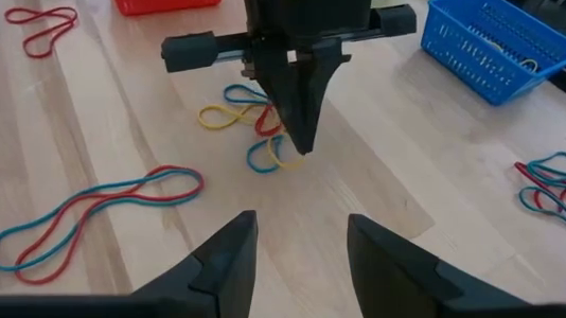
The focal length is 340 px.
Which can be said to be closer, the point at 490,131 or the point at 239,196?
the point at 239,196

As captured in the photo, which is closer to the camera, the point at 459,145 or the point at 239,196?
the point at 239,196

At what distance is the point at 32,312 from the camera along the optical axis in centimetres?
3.3

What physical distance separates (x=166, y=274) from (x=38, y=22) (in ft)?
1.434

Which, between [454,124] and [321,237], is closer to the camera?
[321,237]

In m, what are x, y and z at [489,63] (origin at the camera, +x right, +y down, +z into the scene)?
(0.226, -0.105, 0.382)

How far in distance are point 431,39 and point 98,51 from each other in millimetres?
391

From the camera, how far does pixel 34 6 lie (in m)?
0.393

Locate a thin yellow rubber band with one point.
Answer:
[290,159]

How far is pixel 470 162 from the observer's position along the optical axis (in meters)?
0.342

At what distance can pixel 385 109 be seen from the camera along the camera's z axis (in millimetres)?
371

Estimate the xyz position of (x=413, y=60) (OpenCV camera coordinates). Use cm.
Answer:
(16.5, -12.3, 43.8)

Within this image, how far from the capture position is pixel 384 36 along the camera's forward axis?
0.249m

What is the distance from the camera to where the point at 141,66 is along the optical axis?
357 mm

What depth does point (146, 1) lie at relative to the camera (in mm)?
398

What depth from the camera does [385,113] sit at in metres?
0.368

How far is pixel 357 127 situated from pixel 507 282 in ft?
0.594

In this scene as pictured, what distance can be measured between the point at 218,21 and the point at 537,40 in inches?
15.41
